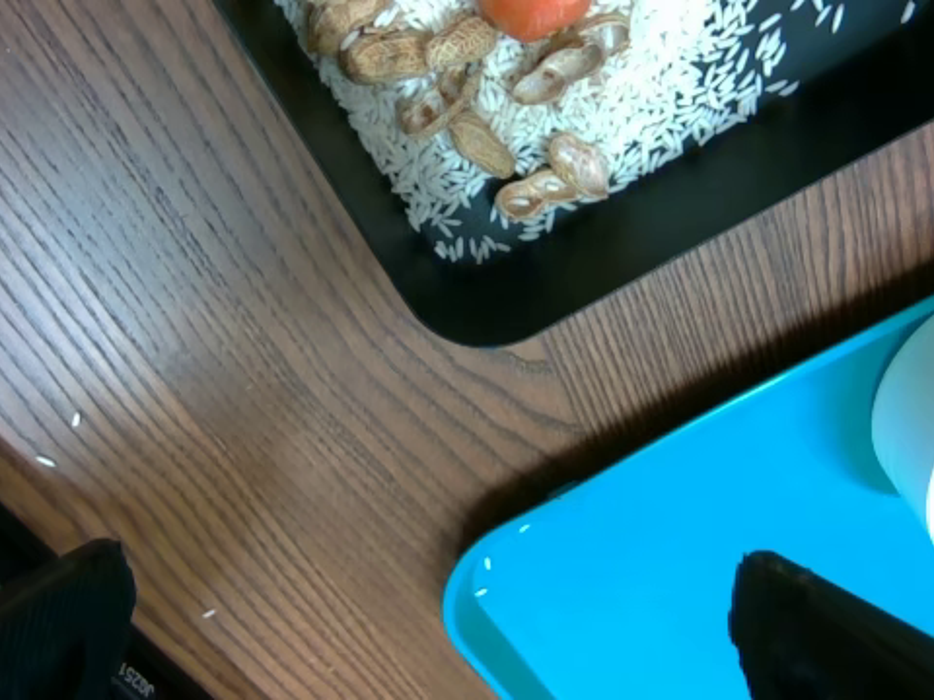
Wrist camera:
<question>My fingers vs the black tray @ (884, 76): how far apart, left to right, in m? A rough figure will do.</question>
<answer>It's 0.13 m to the right.</answer>
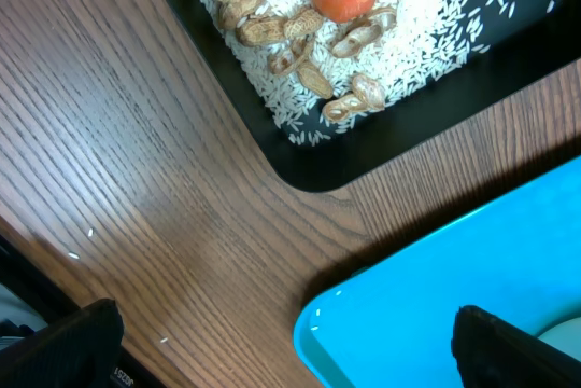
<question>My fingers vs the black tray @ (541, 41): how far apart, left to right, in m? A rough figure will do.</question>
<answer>It's 0.13 m to the right.</answer>
